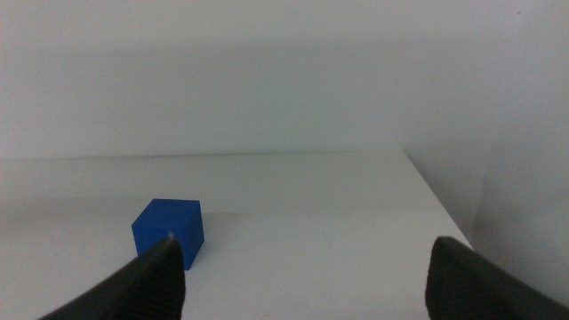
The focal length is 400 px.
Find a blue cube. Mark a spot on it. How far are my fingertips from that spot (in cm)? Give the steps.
Where the fingertips would meet: at (307, 266), depth ≈ 11.9 cm
Blue cube: at (171, 217), depth ≈ 39.3 cm
Ahead = object depth − fingertip depth = 39.3 − 11.9 = 27.4 cm
Right of the fingertips ≈ -11.7 cm
Down from the fingertips ≈ 2.5 cm
Straight-line distance = √(ahead² + right² + down²) = √(27.4² + (-11.7)² + 2.5²) = 29.9 cm
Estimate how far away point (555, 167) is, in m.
0.518
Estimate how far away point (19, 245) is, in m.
0.426
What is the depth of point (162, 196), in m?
0.534
